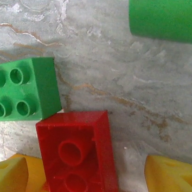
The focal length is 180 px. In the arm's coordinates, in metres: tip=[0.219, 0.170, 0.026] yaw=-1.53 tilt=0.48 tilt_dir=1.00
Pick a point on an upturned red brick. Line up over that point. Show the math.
Upturned red brick: at (77, 161)
Spot straight below the gripper: (86, 165)
Gap right in the image: about -0.001 m
Gap up in the image: about 0.006 m
Image right, in the arm's axes = (cos(yaw), sin(yaw)) = (cos(-1.53), sin(-1.53)) = (0.041, -0.999)
Image up, in the arm's axes = (-sin(yaw), cos(yaw)) = (0.999, 0.041)
Move = gap right * image right + gap up * image up = -0.001 * (0.041, -0.999) + 0.006 * (0.999, 0.041) = (0.006, 0.001) m
Goal = tip + move = (0.219, 0.170) + (0.006, 0.001) = (0.225, 0.171) m
Distance to move = sqrt(0.006^2 + 0.001^2) = 0.006 m
Lined up before the move (within 0.02 m)? 0.006 < 0.02, so yes
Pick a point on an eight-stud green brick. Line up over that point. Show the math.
Eight-stud green brick: at (5, 89)
Spot straight below the gripper: (86, 165)
Gap right in the image: about -0.042 m
Gap up in the image: about 0.039 m
Image right, in the arm's axes = (cos(yaw), sin(yaw)) = (cos(-1.53), sin(-1.53)) = (0.041, -0.999)
Image up, in the arm's axes = (-sin(yaw), cos(yaw)) = (0.999, 0.041)
Move = gap right * image right + gap up * image up = -0.042 * (0.041, -0.999) + 0.039 * (0.999, 0.041) = (0.037, 0.044) m
Goal = tip + move = (0.219, 0.170) + (0.037, 0.044) = (0.256, 0.214) m
Distance to move = sqrt(0.037^2 + 0.044^2) = 0.057 m
Lined up before the move (within 0.02 m)? 0.057 >= 0.02, so no
